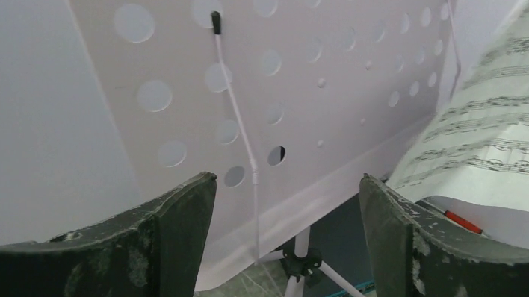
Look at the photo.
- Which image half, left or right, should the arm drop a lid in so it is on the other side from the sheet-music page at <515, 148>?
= left
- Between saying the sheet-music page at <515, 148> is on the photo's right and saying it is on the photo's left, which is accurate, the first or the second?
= the first
